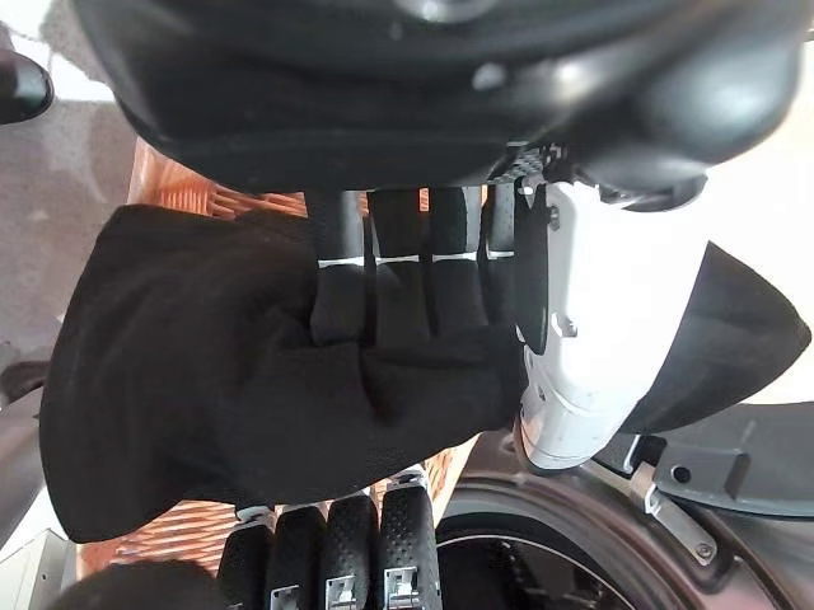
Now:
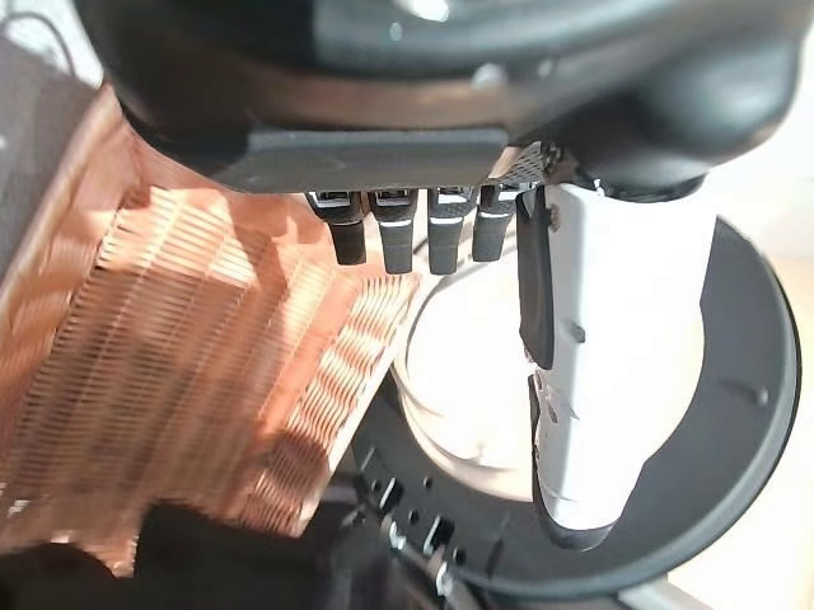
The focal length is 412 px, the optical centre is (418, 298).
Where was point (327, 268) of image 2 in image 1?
hidden
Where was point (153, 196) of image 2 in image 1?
hidden
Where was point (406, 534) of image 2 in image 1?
hidden
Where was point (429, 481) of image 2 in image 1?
hidden
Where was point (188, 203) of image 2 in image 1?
hidden
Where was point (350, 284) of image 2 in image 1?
hidden
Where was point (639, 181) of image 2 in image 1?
on the gripper
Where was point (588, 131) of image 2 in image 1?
on the gripper
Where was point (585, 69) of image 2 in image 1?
on the gripper
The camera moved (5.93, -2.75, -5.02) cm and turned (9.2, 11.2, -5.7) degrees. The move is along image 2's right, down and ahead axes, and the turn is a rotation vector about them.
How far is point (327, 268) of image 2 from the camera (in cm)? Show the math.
Same point in image 1: hidden, so can't triangulate
Estimated depth ~ 34.7 cm
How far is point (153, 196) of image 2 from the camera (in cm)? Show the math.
Same point in image 1: hidden, so can't triangulate
Estimated depth ~ 24.9 cm
